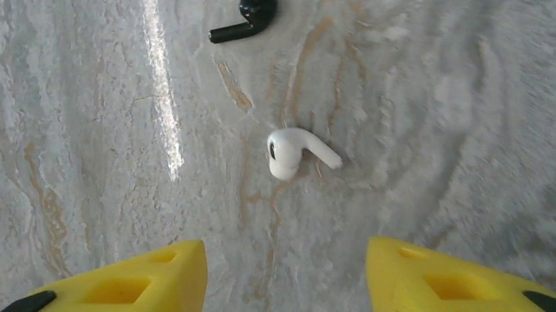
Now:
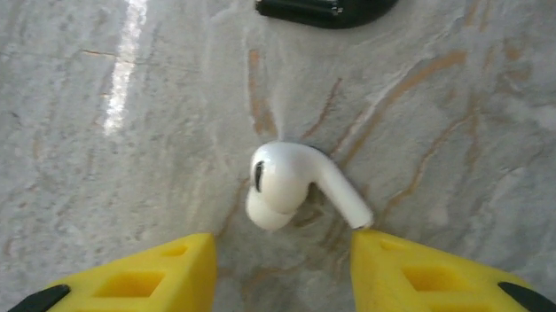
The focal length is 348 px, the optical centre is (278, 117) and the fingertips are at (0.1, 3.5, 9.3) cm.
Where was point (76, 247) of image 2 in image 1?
[170, 215]
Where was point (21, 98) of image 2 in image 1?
[113, 139]
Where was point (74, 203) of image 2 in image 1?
[159, 188]
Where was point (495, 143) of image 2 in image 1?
[370, 59]
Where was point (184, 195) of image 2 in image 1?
[215, 159]
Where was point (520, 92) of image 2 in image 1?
[370, 26]
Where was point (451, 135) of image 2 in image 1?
[344, 65]
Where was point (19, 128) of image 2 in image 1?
[117, 156]
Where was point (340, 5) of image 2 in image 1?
[250, 23]
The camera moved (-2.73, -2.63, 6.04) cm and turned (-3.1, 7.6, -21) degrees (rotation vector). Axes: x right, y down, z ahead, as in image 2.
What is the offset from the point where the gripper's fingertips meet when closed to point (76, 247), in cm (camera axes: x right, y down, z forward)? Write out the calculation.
Match in image 1: (170, 215)
Lens distortion: small
Without the rotation = (170, 215) rotated by (3.1, -7.6, 21) degrees = (93, 145)
Shift in y = 145 - 247 = -102 px
Pixels from centre = 145 - 117 = 28 px
Depth = (focal length × move down - pixels from centre × move ahead) / shift = (348 × (-2.63) - 28 × 6.04) / (-102) = (-915.24 - 169.12) / (-102) = -1084.36 / (-102) = 10.6 cm
Right of the camera = (x - centre x) × depth / focal length = (76 - 278) × 10.6 / 348 = -6.2 cm
Down from the camera = (y - centre y) × depth / focal length = (247 - 117) × 10.6 / 348 = 4.0 cm
From the fingertips = (right, down, depth) - fingertips = (-6.2, 4.0, 10.6) - (0.1, 3.5, 9.3) = (-6.3, 0.5, 1.3) cm
Would closing now pinch that exact spot? no
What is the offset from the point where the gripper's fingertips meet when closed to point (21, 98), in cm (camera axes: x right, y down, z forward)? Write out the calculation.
Match in image 1: (113, 139)
Lens distortion: small
Without the rotation = (113, 139) rotated by (3.1, -7.6, 21) degrees = (60, 47)
Shift in y = 47 - 98 = -51 px
Pixels from centre = 47 - 117 = -70 px
Depth = (focal length × move down - pixels from centre × move ahead) / shift = (348 × (-2.63) - (-70) × 6.04) / (-51) = (-915.24 - (-422.8)) / (-51) = -492.44 / (-51) = 9.7 cm
Right of the camera = (x - centre x) × depth / focal length = (21 - 278) × 9.7 / 348 = -7.2 cm
Down from the camera = (y - centre y) × depth / focal length = (98 - 117) × 9.7 / 348 = -0.5 cm
From the fingertips = (right, down, depth) - fingertips = (-7.2, -0.5, 9.7) - (0.1, 3.5, 9.3) = (-7.3, -4.0, 0.4) cm
Would closing now pinch that exact spot? no
